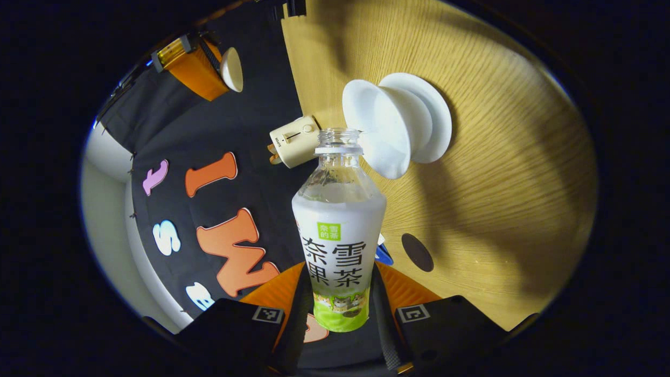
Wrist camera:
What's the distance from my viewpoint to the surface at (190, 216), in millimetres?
Around 588mm
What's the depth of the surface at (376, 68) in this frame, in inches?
Around 5.2in
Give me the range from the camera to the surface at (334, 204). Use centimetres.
Around 8.3cm
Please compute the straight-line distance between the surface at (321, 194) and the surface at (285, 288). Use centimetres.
Around 7.5cm
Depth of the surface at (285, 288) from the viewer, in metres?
Around 0.092m
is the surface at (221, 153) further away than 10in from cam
Yes
